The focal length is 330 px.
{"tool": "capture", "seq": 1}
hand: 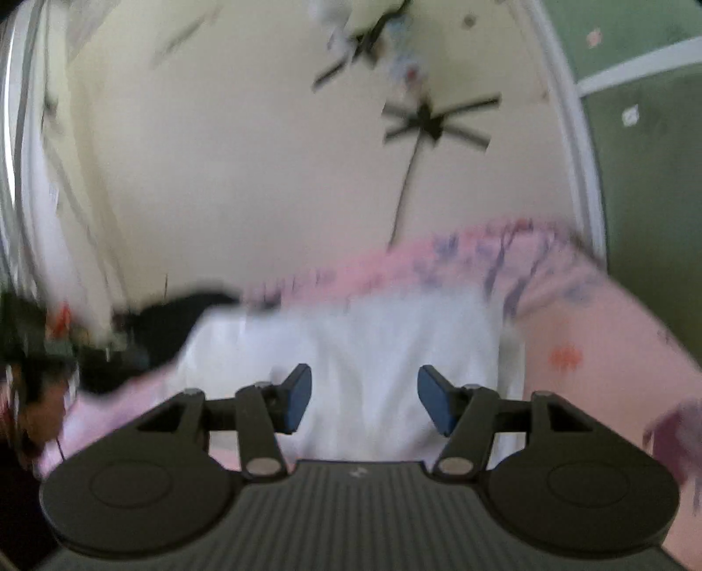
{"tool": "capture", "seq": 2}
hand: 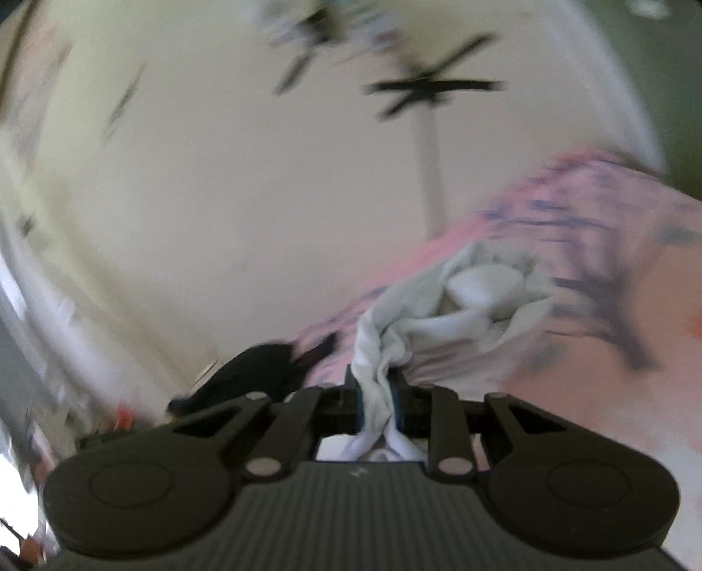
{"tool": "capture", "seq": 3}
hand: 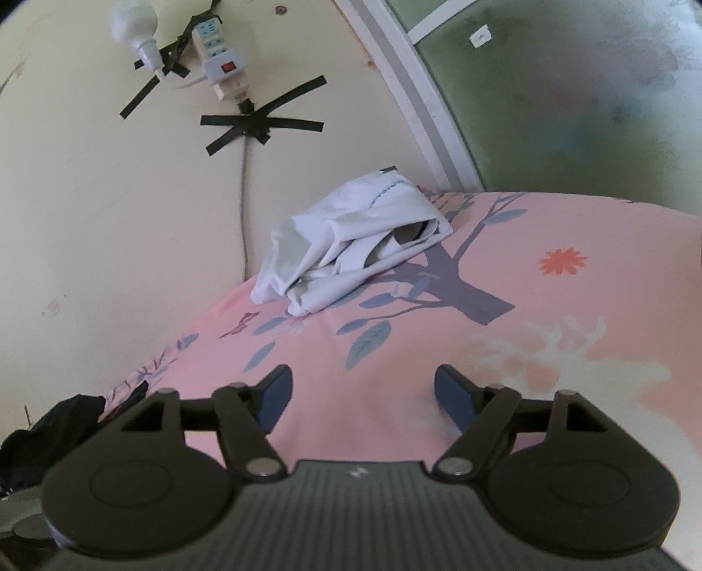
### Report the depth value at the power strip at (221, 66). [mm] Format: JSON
{"value_mm": 392}

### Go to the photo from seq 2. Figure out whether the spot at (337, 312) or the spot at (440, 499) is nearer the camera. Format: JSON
{"value": "spot at (440, 499)"}

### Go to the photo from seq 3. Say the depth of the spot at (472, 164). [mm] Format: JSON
{"value_mm": 515}

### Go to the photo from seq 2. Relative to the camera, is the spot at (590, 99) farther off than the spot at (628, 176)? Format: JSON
{"value": true}

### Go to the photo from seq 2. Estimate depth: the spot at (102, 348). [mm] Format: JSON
{"value_mm": 900}

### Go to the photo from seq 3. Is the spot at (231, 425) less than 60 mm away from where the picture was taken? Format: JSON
{"value": false}

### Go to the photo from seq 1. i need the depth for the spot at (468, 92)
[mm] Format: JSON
{"value_mm": 535}

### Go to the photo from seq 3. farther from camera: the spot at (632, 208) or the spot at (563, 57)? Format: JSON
{"value": "spot at (563, 57)"}

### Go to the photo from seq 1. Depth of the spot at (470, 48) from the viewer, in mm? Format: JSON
{"value_mm": 492}

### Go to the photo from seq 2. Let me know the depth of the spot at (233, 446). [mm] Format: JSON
{"value_mm": 64}

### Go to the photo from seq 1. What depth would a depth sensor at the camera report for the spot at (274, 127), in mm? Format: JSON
{"value_mm": 657}

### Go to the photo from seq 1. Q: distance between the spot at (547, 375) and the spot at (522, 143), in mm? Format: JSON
{"value_mm": 510}

